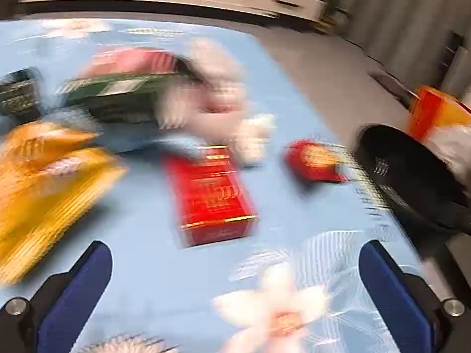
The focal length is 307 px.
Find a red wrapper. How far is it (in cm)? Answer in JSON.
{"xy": [313, 162], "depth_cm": 30.0}
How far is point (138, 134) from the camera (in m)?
0.258
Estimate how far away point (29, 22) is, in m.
0.435
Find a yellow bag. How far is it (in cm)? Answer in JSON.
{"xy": [32, 186], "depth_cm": 16.4}
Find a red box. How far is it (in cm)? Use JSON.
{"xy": [211, 196], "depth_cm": 24.3}
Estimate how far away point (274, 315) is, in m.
0.209
